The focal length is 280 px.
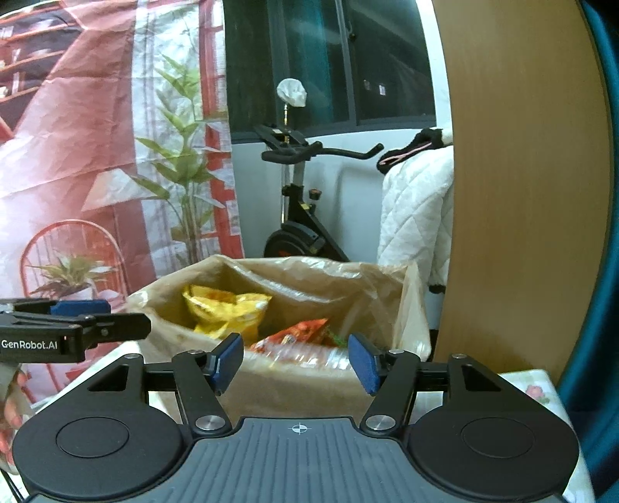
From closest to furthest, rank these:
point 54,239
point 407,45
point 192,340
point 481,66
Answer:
point 192,340, point 481,66, point 54,239, point 407,45

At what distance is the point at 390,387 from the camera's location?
7.3cm

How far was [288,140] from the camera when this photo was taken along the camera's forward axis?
4.229 ft

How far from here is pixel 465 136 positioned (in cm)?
42.8

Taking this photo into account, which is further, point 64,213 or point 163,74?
point 163,74

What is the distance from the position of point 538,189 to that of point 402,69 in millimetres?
1163

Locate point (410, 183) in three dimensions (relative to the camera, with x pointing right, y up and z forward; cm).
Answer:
(29.4, 23.1, 70.0)

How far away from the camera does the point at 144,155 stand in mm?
867

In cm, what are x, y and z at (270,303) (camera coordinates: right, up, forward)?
(-4.2, -4.8, 43.2)

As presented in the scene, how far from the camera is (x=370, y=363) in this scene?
9.8 centimetres

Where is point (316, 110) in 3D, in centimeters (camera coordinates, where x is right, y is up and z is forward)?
(10.4, 96.0, 153.6)

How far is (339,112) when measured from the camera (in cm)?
144.5

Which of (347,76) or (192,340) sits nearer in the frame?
(192,340)

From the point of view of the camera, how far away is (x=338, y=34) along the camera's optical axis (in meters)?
1.259

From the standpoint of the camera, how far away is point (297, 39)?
1.434 meters

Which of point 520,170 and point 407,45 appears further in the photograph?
point 407,45

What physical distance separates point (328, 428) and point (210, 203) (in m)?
1.136

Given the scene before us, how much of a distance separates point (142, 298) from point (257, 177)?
137.9 cm

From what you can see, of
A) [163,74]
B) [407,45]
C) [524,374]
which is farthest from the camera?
[407,45]

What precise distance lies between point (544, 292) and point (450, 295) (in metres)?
0.209

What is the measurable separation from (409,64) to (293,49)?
2.689 ft

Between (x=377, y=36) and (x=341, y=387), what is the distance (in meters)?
1.676

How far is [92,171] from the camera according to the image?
0.754m
